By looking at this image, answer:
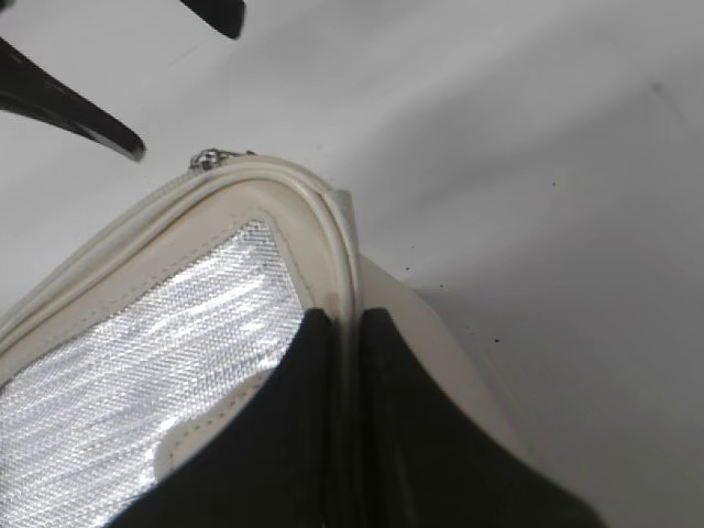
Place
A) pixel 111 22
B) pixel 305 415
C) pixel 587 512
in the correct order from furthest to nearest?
pixel 111 22, pixel 305 415, pixel 587 512

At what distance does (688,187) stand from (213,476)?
219 millimetres

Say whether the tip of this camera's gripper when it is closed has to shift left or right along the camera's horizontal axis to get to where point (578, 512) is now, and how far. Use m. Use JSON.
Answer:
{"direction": "right", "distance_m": 0.024}

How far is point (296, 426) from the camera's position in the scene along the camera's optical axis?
3.00 inches

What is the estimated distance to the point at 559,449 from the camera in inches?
7.92

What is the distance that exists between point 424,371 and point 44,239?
1.136 ft

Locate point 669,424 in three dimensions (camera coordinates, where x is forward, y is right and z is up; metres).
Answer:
(0.191, 0.110, -0.063)

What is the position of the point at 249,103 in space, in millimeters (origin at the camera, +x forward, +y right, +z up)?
(330, -64, 85)

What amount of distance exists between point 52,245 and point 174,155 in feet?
0.337

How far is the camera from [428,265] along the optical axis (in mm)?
247

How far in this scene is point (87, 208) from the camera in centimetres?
35.4

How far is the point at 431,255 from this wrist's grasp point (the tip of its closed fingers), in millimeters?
134

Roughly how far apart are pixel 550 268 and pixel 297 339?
0.154m

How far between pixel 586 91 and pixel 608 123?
0.066 feet

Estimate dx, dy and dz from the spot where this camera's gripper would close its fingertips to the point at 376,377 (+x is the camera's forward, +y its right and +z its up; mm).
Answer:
(-31, 5, 3)

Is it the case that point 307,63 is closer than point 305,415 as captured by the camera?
No

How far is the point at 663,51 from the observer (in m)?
0.241

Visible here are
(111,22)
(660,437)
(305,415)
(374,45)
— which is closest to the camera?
(305,415)

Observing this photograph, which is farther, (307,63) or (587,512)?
(307,63)

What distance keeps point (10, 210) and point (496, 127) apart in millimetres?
337

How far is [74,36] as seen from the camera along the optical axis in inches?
16.93

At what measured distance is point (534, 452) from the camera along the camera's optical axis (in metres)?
0.204

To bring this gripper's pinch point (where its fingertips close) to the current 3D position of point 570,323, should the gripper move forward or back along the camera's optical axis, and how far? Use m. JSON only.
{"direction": "forward", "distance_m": 0.094}

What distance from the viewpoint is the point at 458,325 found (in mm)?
233

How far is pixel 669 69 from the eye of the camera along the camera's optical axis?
237mm

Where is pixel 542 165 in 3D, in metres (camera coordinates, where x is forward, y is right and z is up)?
(0.244, 0.085, 0.035)

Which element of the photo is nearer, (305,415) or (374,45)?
(305,415)
